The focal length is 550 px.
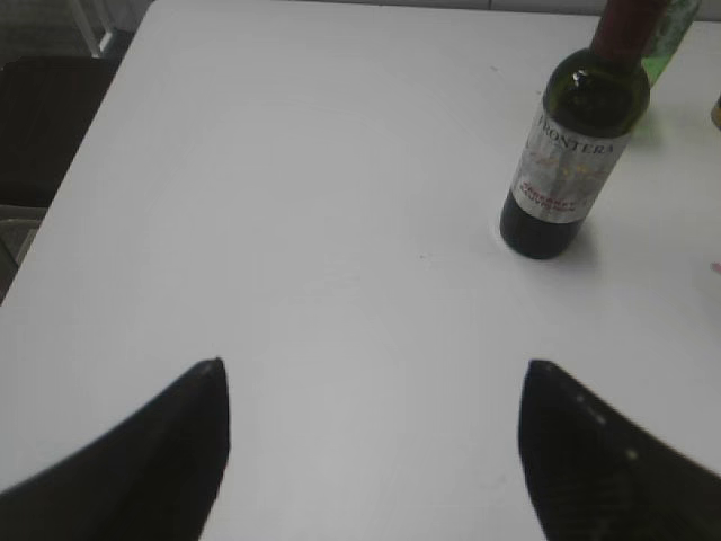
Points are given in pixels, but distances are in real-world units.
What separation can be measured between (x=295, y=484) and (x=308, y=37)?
45.6 cm

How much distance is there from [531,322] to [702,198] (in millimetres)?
205

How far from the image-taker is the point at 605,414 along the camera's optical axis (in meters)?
0.093

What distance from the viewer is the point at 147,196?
469 millimetres

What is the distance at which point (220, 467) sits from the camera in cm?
11.3

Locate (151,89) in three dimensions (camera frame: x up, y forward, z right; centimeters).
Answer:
(16.1, 54.7, -20.9)

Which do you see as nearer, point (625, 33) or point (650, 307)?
point (625, 33)

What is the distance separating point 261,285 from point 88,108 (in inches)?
24.00

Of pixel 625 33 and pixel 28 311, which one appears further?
pixel 28 311

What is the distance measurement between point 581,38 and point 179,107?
1.406 ft

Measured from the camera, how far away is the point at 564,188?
1.227 ft

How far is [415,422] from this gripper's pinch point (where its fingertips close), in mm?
252

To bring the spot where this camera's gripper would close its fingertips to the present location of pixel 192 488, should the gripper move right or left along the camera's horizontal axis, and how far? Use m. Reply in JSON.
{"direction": "left", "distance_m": 0.033}

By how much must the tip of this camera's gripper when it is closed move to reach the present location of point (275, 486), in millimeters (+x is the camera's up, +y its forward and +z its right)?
(-108, 215, -56)

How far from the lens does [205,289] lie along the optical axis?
16.39 inches

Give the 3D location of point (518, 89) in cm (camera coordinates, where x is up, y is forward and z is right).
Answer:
(16.4, 55.4, 15.4)

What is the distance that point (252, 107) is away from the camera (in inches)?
21.04

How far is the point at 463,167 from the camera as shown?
0.492 meters

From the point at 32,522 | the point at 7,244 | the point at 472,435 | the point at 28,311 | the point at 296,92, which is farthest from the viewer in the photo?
the point at 7,244

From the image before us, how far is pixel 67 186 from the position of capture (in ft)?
1.561

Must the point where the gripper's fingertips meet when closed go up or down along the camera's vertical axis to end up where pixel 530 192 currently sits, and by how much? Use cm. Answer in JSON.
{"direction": "up", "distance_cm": 7.6}

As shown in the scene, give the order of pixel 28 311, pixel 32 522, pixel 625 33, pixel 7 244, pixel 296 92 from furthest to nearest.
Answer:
1. pixel 7 244
2. pixel 296 92
3. pixel 28 311
4. pixel 625 33
5. pixel 32 522

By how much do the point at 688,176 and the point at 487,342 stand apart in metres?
0.255

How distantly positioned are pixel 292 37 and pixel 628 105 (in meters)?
0.389

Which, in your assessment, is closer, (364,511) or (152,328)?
(364,511)

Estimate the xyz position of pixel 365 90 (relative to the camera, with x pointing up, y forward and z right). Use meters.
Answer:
(0.162, 0.551, 0.001)

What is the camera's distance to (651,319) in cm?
40.4
